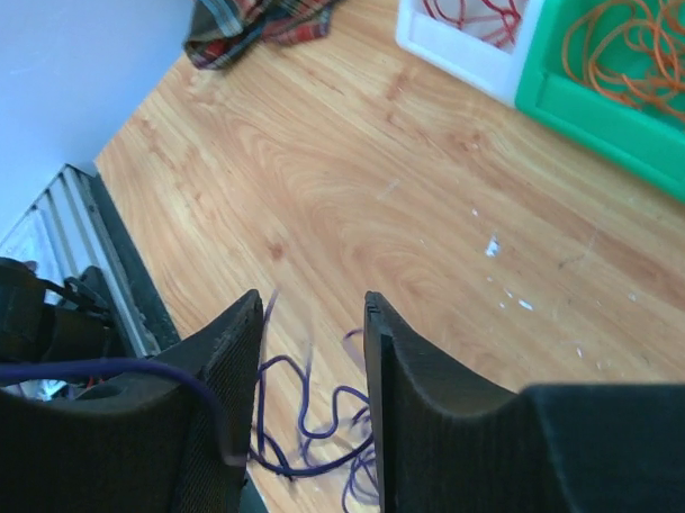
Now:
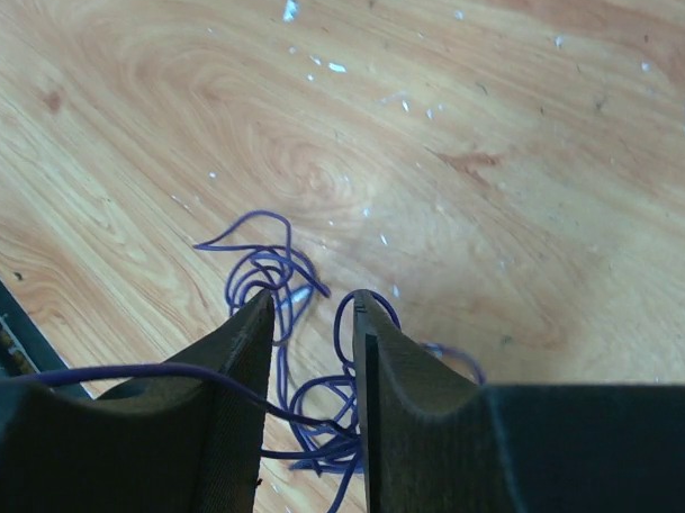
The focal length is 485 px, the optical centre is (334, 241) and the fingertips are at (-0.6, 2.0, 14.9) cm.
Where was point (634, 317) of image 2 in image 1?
out of view
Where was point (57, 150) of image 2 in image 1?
[273, 290]
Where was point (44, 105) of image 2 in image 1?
[268, 251]
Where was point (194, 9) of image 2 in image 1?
[411, 221]
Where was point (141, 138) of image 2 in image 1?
[348, 305]
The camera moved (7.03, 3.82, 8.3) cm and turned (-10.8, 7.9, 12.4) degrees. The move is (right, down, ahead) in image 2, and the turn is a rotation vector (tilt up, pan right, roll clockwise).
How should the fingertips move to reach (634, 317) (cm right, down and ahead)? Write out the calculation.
Match in image 1: out of view, so can't triangulate
Depth ≈ 15.3 cm
Right of the camera = (x − centre x) × depth ÷ focal length = (634 − 334) × 15.3 ÷ 485 = 9.5 cm
Down from the camera = (y − centre y) × depth ÷ focal length = (317 − 241) × 15.3 ÷ 485 = 2.4 cm
Offset = (right, down, depth) − fingertips = (9.5, 2.4, 15.3) − (-0.6, 2.0, 14.9) = (10.1, 0.4, 0.4) cm
Is that point where the fingertips would close? no
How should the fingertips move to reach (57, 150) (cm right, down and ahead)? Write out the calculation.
Match in image 1: (273, 290)
Lens distortion: small
Without the rotation = (273, 290) rotated by (10.8, -7.9, -12.4) degrees = (207, 219)
Parallax in x = 207 − 57 = 150 px
Pixels from centre = 207 − 334 = -127 px
Depth = (focal length × move right − pixels from centre × move ahead) ÷ parallax = (485 × 7.03 − (-127) × 8.3) ÷ 150 = (3409.55 − (-1054.1)) ÷ 150 = 4463.65 ÷ 150 = 29.8 cm
Right of the camera = (x − centre x) × depth ÷ focal length = (57 − 334) × 29.8 ÷ 485 = -17.0 cm
Down from the camera = (y − centre y) × depth ÷ focal length = (150 − 241) × 29.8 ÷ 485 = -5.6 cm
Offset = (right, down, depth) − fingertips = (-17.0, -5.6, 29.8) − (-0.6, 2.0, 14.9) = (-16.4, -7.6, 14.9) cm
Is that point where the fingertips would close? no
